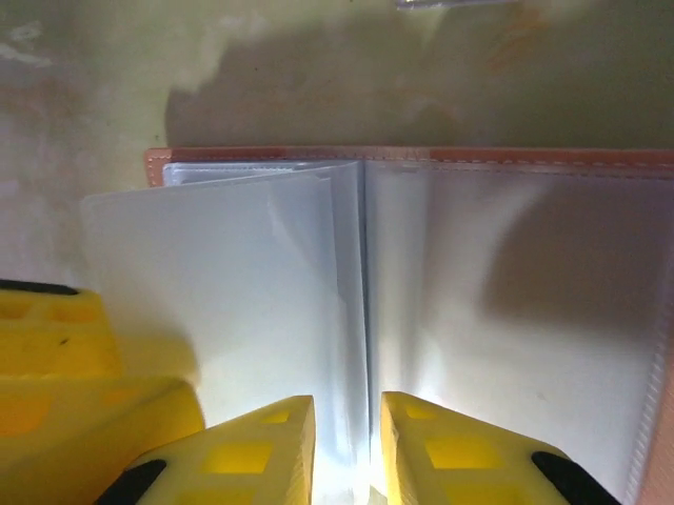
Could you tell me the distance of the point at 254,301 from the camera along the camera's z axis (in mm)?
106

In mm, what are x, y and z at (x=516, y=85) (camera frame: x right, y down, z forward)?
(36, -34, 82)

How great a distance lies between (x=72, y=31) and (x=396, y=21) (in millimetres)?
130

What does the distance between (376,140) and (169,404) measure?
7.3 cm

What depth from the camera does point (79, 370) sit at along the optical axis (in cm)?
9.0

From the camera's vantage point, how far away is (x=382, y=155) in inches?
3.94

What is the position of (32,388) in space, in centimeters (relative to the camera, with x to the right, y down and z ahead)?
(-5.0, 2.2, 6.6)

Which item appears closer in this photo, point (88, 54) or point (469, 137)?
point (469, 137)

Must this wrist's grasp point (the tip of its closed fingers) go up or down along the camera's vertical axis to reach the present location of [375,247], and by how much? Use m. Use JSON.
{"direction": "up", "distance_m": 0.038}

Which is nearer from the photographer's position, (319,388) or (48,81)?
(319,388)

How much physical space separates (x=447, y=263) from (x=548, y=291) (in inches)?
0.89

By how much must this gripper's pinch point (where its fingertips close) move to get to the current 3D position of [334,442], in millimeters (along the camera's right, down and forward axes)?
(-3, 21, 31)

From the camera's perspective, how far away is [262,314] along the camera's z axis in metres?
0.108

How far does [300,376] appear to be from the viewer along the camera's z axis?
0.380 ft

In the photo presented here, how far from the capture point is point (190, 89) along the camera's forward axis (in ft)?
0.420

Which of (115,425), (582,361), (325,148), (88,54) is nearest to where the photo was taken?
(115,425)

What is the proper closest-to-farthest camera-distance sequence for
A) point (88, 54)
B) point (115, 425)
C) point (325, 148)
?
point (115, 425) < point (325, 148) < point (88, 54)

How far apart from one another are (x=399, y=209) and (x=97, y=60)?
12.8cm

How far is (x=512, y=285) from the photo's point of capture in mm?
93

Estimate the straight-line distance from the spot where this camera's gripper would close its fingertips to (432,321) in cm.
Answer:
3.1

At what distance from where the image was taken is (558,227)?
8.5cm

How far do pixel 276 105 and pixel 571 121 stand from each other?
73 millimetres

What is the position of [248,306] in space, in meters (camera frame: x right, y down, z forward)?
(-0.024, 0.014, 0.106)

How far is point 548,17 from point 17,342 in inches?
4.88

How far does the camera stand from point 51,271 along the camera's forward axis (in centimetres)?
21.6

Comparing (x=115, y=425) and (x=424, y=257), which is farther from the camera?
(x=424, y=257)

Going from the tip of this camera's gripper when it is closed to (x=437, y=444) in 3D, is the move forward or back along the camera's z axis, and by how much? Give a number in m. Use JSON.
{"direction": "back", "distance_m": 0.023}
